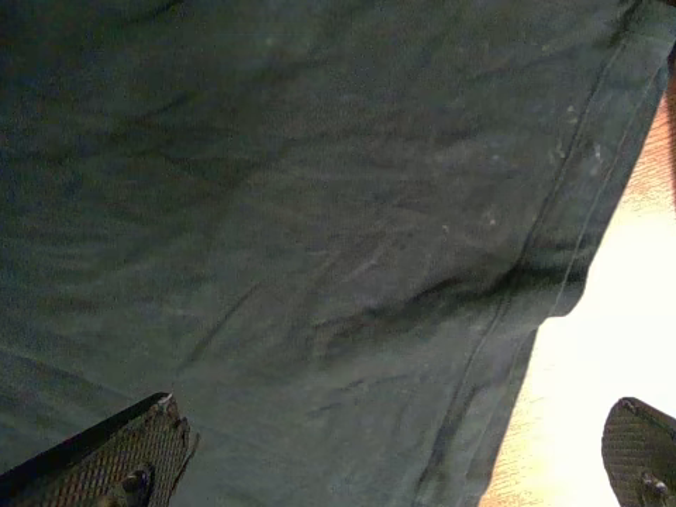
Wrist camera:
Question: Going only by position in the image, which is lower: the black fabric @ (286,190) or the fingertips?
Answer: the fingertips

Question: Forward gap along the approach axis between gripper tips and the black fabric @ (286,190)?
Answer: 15.0 cm

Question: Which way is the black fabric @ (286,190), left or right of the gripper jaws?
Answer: left

